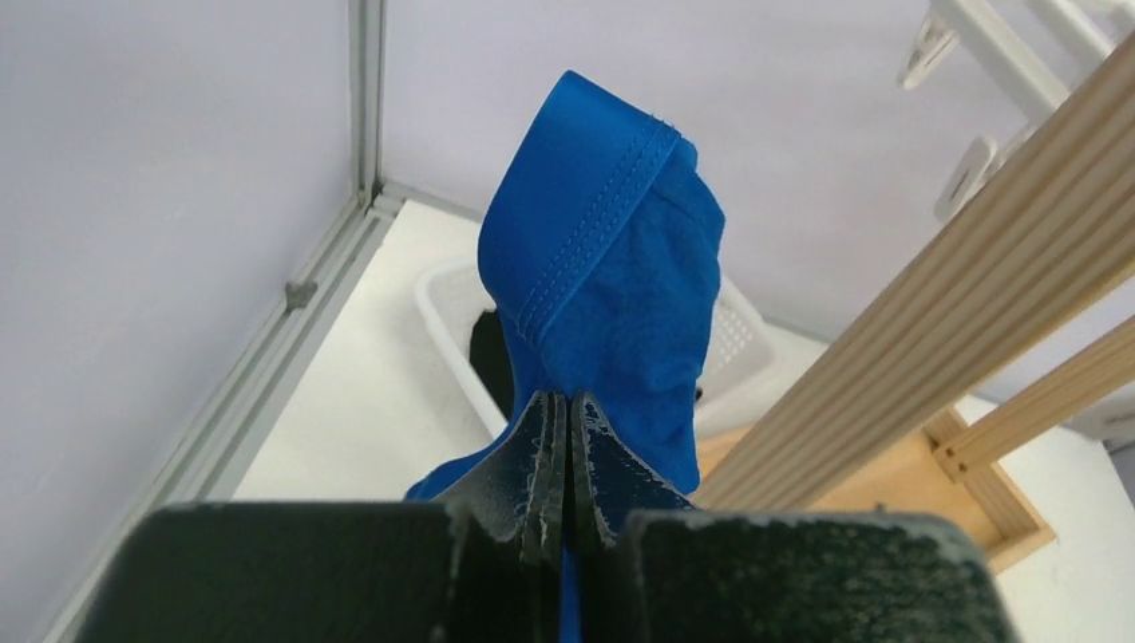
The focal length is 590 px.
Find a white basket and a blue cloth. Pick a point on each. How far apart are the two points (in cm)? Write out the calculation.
White basket: pixel (451, 295), depth: about 62.3 cm
Blue cloth: pixel (604, 220), depth: about 13.5 cm
Difference in the image plane: about 13.8 cm
Depth difference = 62.3 - 13.5 = 48.8 cm
Total distance = sqrt(difference in the image plane^2 + depth difference^2) = sqrt(13.8^2 + 48.8^2) = 50.7 cm
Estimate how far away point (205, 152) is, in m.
0.428
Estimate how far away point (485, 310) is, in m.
0.683
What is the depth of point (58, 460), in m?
0.406
